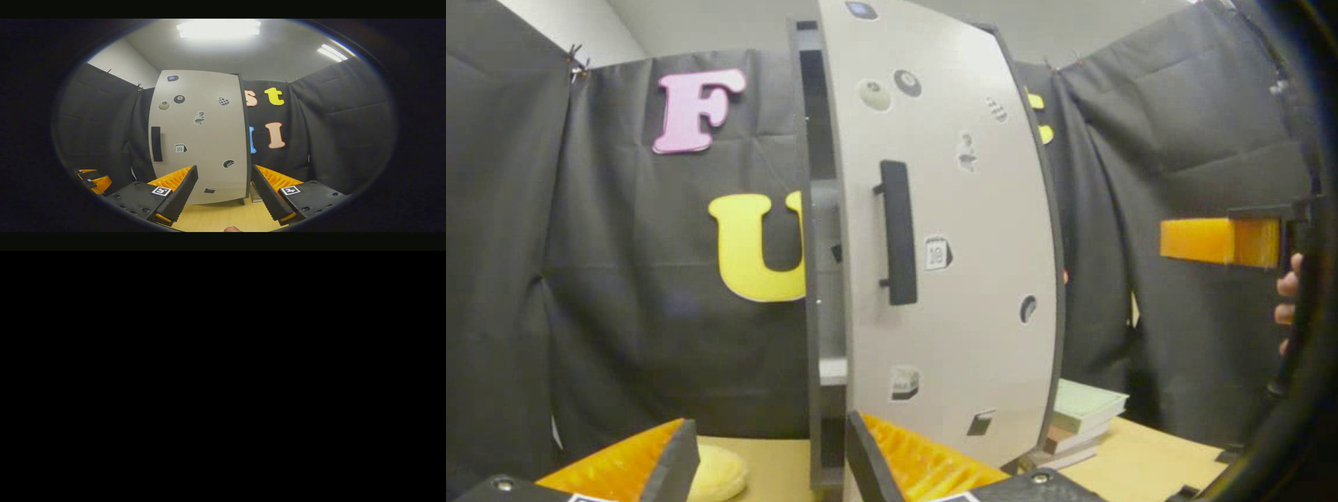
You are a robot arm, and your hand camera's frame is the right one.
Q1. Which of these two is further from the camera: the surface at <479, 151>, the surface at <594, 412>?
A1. the surface at <594, 412>

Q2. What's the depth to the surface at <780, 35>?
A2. 2489 mm

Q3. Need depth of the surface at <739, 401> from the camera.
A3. 898 mm

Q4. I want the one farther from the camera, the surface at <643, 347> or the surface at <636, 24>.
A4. the surface at <636, 24>

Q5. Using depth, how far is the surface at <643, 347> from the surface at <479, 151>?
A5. 826 mm

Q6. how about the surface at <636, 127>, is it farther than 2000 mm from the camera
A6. no

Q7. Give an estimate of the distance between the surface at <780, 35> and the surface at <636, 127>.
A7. 2193 mm

